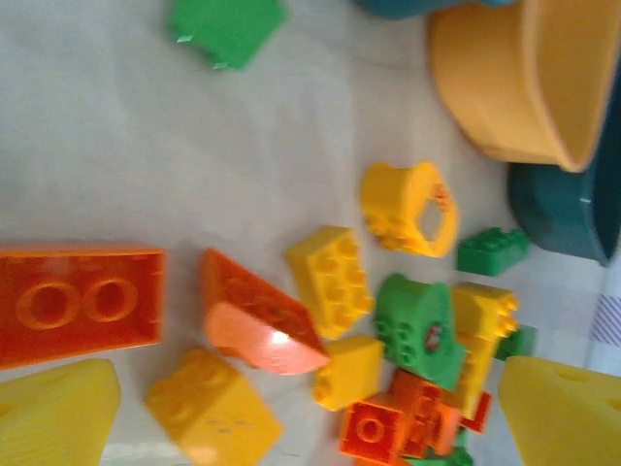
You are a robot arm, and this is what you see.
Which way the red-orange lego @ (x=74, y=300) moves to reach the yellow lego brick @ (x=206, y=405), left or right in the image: right.
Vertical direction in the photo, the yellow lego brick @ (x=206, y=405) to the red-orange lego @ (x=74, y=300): up.
